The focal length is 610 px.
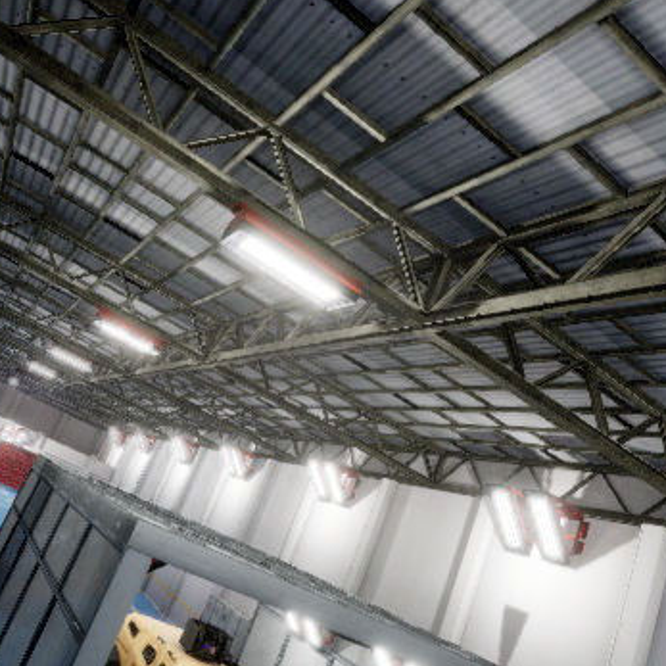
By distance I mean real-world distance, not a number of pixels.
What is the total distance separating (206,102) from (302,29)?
5.94 feet

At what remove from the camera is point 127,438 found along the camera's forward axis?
46.8 metres

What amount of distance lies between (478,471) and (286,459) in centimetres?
1001

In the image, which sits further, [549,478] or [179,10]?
[549,478]

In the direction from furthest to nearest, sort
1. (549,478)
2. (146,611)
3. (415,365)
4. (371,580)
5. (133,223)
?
(146,611) → (371,580) → (549,478) → (415,365) → (133,223)

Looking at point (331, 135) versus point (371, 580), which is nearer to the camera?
point (331, 135)

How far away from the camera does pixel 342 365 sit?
14446 millimetres

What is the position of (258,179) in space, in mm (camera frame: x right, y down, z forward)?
(-1077, -2075, 8399)

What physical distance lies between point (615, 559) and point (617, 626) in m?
1.33

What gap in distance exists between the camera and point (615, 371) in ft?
32.3

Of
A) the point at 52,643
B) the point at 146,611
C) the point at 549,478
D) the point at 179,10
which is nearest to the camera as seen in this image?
the point at 179,10

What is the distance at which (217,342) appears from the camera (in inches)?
556

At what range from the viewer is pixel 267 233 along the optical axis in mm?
6546

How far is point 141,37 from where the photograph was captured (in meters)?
6.33

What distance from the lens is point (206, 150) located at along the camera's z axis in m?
8.18

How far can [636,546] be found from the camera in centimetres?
1262

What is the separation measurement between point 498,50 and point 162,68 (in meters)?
3.68

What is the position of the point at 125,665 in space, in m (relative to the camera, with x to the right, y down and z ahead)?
(-4.29, 6.84, 11.86)

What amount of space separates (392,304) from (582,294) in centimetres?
222

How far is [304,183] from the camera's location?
811 centimetres

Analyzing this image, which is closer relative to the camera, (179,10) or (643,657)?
(179,10)

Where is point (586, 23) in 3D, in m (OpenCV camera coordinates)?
(1.78, -2.23, 4.87)

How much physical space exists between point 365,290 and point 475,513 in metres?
10.4
